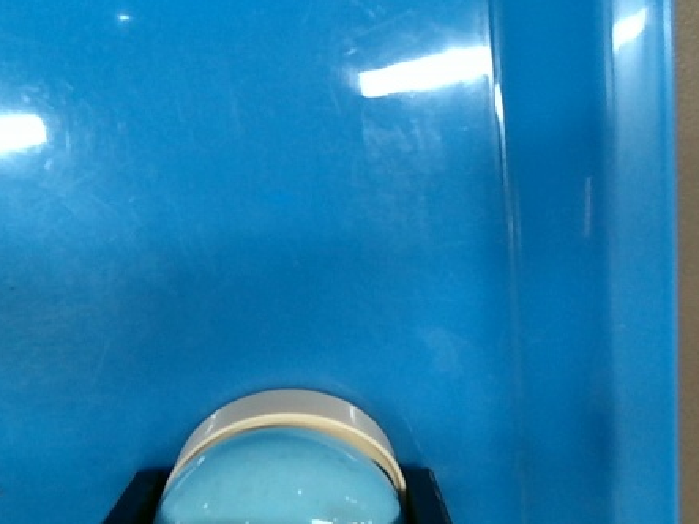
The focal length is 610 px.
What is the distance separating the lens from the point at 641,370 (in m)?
0.124

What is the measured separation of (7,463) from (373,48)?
0.437 feet

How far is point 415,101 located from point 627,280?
59 mm

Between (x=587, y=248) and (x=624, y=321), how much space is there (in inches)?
0.63

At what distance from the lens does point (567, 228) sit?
12.9 centimetres

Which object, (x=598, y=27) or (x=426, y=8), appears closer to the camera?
(x=598, y=27)

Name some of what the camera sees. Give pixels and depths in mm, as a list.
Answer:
- pale blue bell (280, 523): 116 mm

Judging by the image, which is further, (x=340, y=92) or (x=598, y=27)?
(x=340, y=92)

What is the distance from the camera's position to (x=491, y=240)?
0.145 meters

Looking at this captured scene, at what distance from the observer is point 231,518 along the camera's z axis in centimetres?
11.7

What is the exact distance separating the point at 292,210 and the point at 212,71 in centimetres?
3.6

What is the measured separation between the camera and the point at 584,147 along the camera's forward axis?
122 mm

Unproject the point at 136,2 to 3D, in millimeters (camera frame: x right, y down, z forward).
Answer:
(-47, -57, 133)

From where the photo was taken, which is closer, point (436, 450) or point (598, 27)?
point (598, 27)

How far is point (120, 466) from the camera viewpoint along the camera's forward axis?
148mm

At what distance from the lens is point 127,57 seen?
0.134 m

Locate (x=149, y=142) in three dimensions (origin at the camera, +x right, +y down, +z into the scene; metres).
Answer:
(-0.046, -0.027, 0.138)

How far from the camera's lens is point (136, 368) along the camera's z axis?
0.145m
